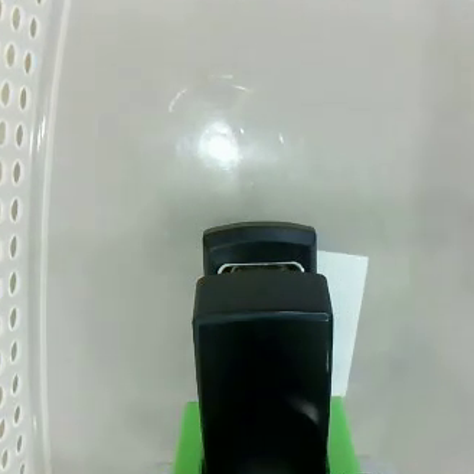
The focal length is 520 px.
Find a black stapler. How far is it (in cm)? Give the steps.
Location: (260, 407)
Opposite edges: (199, 412), (329, 412)
Apparent span = 329 - 199 = 130 px
Physical span ≈ 2.7 cm
Distance = focal length · physical span / apparent span = 520 · 2.7 / 130 = 10.8 cm
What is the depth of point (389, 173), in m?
0.166
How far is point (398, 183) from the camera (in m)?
0.166
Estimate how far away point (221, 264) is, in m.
0.146
